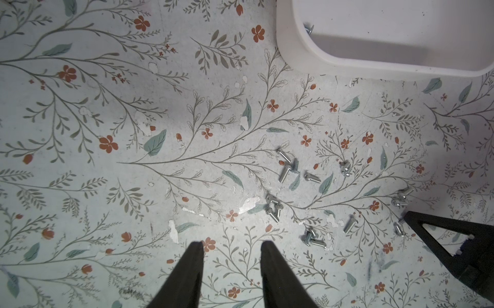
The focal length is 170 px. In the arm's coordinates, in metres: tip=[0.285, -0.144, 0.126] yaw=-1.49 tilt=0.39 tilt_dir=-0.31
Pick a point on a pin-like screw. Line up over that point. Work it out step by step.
Pin-like screw: at (287, 168)
Where the gripper would land: (221, 185)
Offset right in the image ≈ 0.085 m
Offset up in the image ≈ 0.017 m
Image right, in the arm's axes = (cos(yaw), sin(yaw)) = (cos(-1.49), sin(-1.49)) = (0.081, -0.997)
Image up, in the arm's axes = (-sin(yaw), cos(yaw)) = (0.997, 0.081)
Move = offset right × image right + offset up × image up = 0.085 × (0.081, -0.997) + 0.017 × (0.997, 0.081) = (0.024, -0.083) m
New position = tip + move = (0.285, -0.144) + (0.024, -0.083) = (0.309, -0.227) m
Distance to move = √(0.024² + (-0.083)²) = 0.086 m
Already lined up (within 0.02 m)? 0.086 ≥ 0.02, so no
